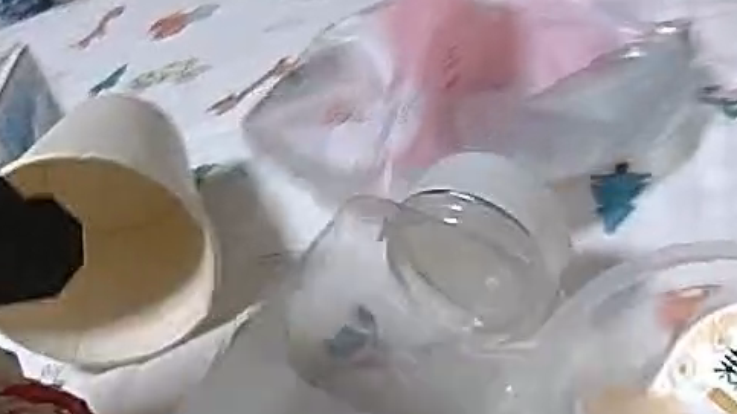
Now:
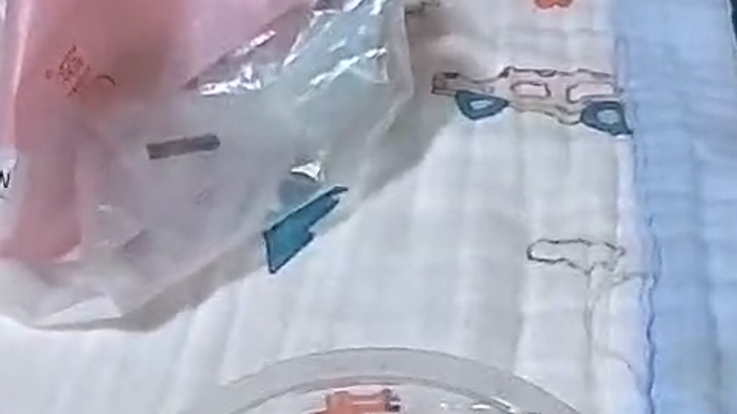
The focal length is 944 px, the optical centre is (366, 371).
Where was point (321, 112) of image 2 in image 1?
[627, 118]
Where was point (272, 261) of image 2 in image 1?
[608, 226]
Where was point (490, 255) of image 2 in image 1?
out of view
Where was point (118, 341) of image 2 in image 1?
hidden
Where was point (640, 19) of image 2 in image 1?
out of view
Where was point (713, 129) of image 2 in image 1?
out of view
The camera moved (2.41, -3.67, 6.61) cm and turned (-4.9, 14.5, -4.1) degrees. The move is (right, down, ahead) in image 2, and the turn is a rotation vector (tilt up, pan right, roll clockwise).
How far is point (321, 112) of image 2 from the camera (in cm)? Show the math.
In image 1: (627, 118)
Lens distortion: too large to triangulate
Depth by eye ~ 19.4 cm
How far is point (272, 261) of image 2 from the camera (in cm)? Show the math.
In image 1: (608, 226)
Lens distortion: too large to triangulate
Depth by eye ~ 18.7 cm
